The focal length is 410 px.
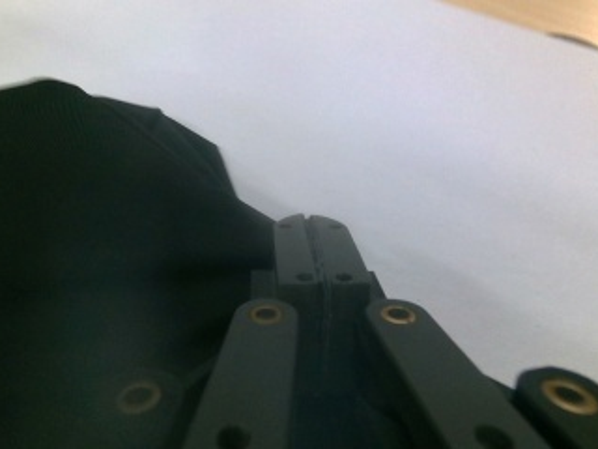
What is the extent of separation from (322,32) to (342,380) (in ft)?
0.654

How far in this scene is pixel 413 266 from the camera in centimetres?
14.8

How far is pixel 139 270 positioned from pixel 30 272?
3.9cm

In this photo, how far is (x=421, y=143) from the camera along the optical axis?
0.592ft

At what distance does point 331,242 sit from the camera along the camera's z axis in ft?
0.324

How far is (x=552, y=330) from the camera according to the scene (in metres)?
0.134

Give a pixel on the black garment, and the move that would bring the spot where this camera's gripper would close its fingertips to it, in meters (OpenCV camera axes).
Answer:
(43, 260), offset (-0.091, 0.007, 0.025)

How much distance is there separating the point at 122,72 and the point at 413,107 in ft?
0.506

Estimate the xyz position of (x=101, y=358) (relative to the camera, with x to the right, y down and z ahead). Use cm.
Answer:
(-5.5, 3.7, 10.9)

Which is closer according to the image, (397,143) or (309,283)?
(309,283)

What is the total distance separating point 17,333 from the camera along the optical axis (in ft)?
0.385

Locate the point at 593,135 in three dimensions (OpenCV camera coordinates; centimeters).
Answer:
(12.4, -3.8, 18.0)

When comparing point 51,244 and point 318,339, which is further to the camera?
point 51,244

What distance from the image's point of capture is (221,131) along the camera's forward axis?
0.187 m

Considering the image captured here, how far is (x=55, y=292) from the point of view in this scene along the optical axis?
12.9 centimetres

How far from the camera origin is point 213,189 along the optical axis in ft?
0.518

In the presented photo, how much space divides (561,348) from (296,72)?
164 millimetres

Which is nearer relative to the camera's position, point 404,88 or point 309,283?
point 309,283
